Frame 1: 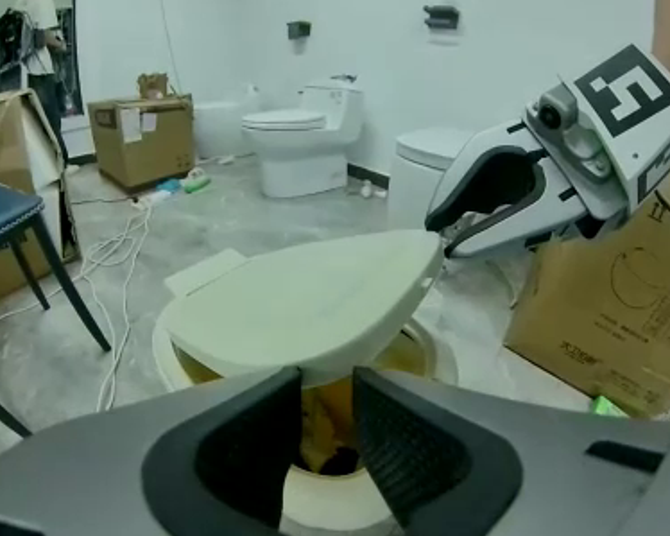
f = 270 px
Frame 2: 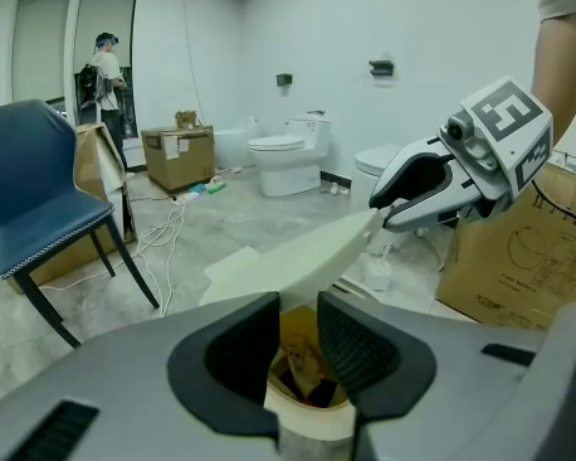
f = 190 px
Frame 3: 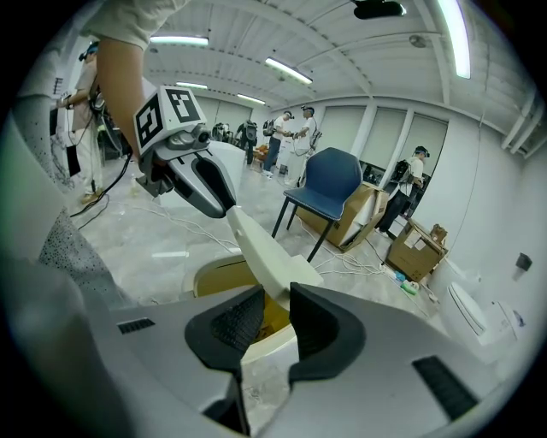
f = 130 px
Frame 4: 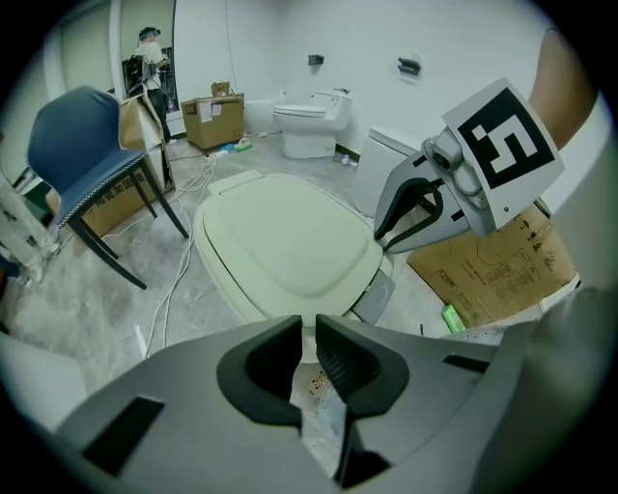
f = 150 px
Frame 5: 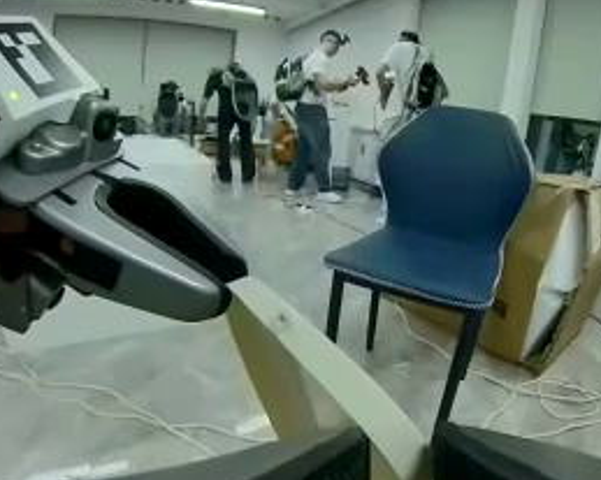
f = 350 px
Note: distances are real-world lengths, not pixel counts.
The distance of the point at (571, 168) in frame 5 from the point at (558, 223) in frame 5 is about 2.38 m.
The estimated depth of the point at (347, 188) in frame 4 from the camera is 1.15 m.
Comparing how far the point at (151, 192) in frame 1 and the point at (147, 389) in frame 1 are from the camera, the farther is the point at (151, 192) in frame 1.
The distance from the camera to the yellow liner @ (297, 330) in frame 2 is 0.53 m.
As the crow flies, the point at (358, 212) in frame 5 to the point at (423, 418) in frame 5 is 2.44 m.
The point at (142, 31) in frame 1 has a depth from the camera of 1.61 m.
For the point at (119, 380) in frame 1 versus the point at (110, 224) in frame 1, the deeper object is the point at (110, 224) in frame 1.
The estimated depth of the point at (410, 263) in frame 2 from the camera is 0.95 m.
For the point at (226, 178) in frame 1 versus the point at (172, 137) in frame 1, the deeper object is the point at (226, 178) in frame 1.
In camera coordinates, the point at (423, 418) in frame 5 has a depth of 0.88 m.
